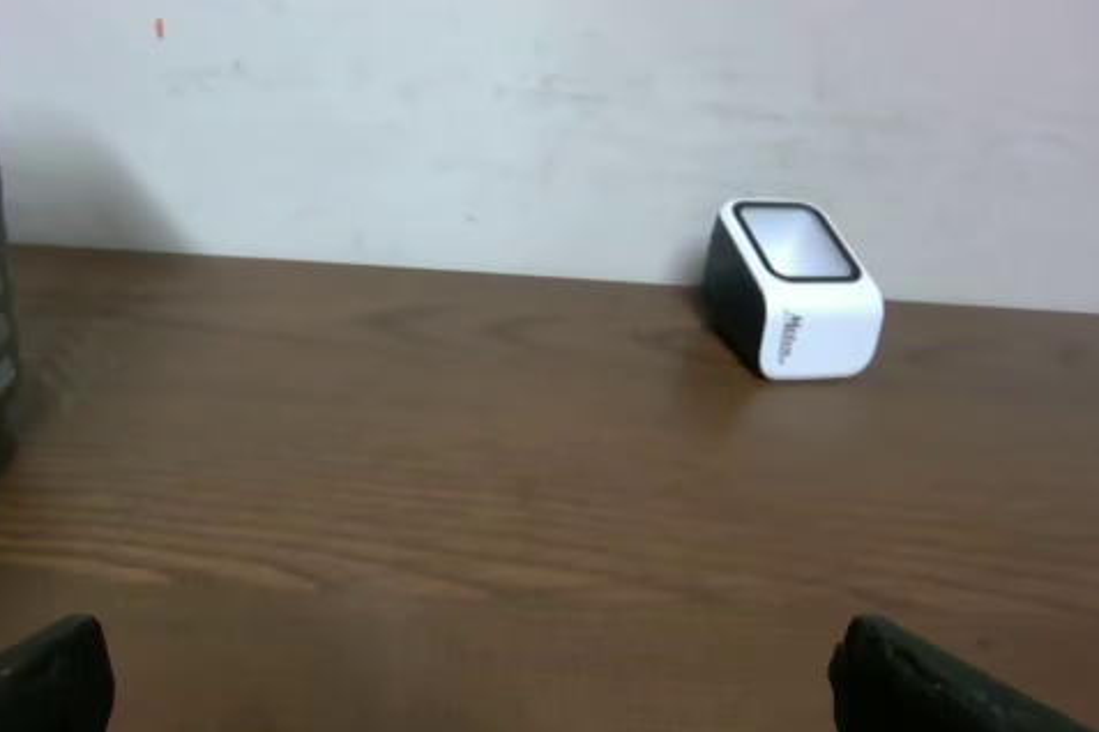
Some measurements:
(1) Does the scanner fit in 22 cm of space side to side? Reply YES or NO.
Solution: YES
